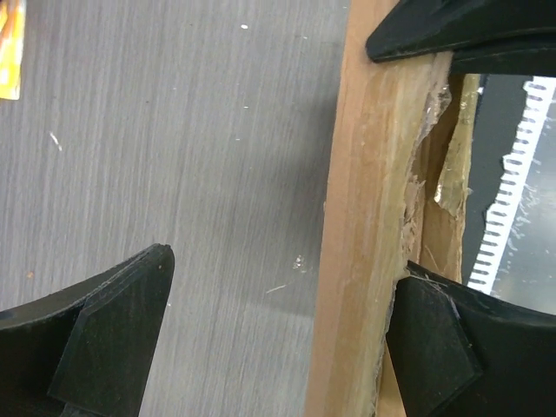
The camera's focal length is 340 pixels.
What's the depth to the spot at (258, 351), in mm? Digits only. 394
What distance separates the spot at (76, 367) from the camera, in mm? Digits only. 77
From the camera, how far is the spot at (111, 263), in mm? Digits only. 390
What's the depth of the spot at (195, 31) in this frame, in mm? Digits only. 351
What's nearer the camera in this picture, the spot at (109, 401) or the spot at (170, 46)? spot at (109, 401)
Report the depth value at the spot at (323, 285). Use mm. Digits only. 128
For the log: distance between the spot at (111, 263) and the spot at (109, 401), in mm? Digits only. 330
